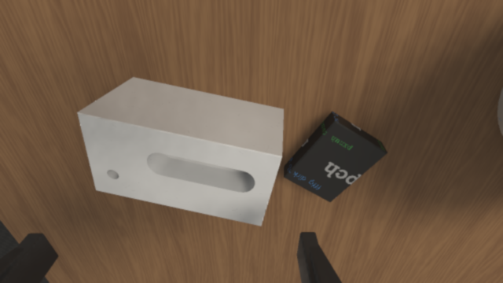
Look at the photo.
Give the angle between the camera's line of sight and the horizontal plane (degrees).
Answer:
57
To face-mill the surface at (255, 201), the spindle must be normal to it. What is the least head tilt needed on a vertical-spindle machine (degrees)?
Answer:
0
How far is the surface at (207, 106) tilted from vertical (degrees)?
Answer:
0
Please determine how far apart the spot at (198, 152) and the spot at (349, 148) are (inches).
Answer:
4
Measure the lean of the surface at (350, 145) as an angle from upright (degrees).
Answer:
90
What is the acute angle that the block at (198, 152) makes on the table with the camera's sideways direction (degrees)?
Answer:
10
